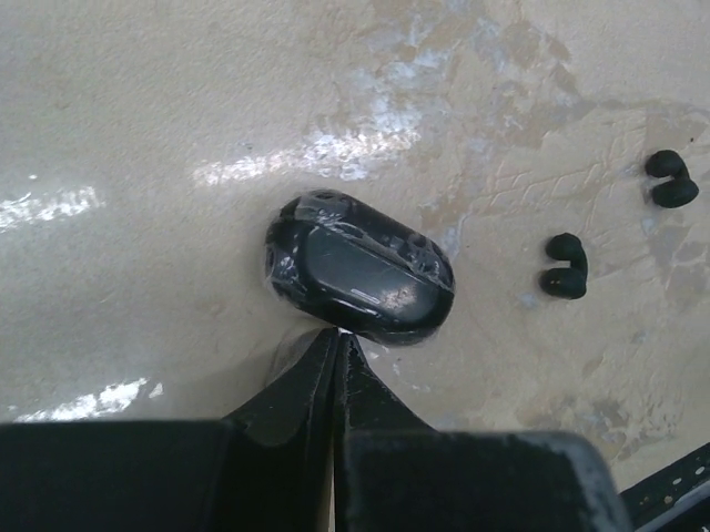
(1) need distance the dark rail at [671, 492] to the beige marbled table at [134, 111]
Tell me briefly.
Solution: My estimate is 12 inches.
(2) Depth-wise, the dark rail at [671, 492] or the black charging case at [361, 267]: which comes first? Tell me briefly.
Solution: The black charging case is nearer.
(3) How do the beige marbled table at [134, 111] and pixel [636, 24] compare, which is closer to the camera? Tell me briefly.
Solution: I'd say the beige marbled table at [134, 111].
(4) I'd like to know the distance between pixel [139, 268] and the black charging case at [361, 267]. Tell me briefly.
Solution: Around 3 inches, point to point.
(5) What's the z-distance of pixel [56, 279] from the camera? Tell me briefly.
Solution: I'd say 5 inches.
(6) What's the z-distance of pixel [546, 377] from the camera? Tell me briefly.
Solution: 7 inches or so.
